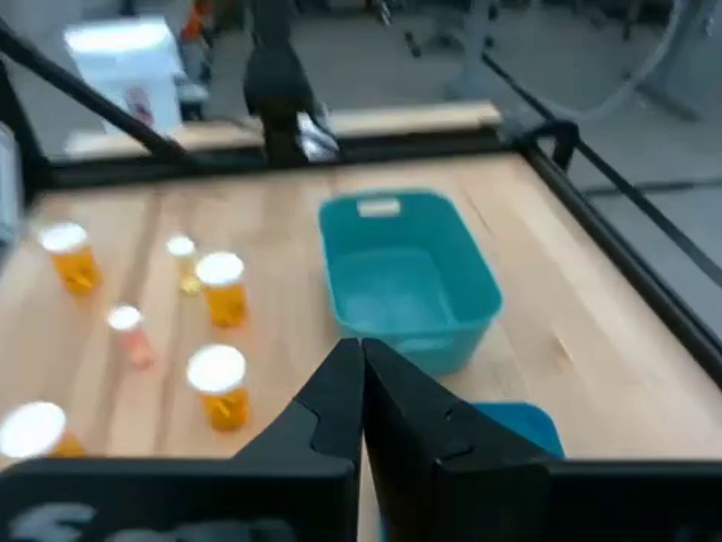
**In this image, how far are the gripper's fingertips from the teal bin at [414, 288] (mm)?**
The fingertips are 433 millimeters from the teal bin at [414, 288].

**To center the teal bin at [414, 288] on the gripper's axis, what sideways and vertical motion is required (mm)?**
To line the gripper up with the teal bin at [414, 288] in its own frame, it should move 101 millimeters to the right and 146 millimeters down.

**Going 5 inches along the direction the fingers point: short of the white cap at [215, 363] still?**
Yep.

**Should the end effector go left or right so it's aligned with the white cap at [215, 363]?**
Hmm, left.

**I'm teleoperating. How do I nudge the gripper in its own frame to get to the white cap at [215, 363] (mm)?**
In the tool frame, the offset from the fingertips to the white cap at [215, 363] is 86 millimeters to the left, 146 millimeters down and 239 millimeters forward.

